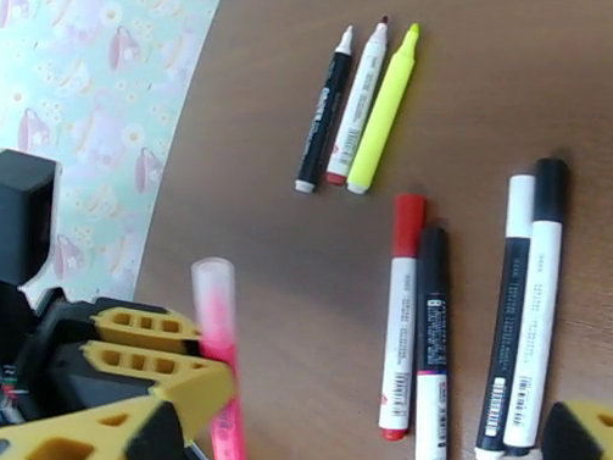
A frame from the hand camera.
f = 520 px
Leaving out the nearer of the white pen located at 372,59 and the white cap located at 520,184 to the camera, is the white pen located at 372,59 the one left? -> yes
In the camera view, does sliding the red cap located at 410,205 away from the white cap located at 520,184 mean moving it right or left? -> left
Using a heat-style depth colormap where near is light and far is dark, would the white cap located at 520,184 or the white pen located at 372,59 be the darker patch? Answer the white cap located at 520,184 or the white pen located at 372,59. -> the white pen
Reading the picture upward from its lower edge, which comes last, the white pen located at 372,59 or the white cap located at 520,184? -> the white pen
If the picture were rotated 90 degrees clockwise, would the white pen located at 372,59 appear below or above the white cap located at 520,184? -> above
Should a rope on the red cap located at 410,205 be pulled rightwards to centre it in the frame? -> no
